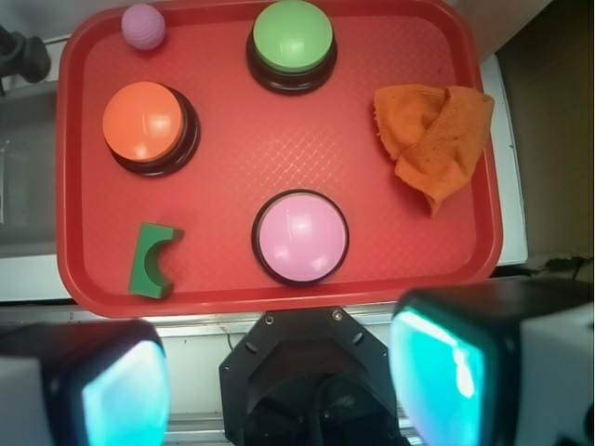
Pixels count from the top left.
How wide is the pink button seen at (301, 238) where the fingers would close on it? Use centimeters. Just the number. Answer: 8.2
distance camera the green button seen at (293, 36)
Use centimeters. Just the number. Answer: 26.3
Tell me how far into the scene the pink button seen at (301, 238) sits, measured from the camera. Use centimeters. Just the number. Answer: 25.4
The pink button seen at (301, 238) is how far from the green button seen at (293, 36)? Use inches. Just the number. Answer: 7.0
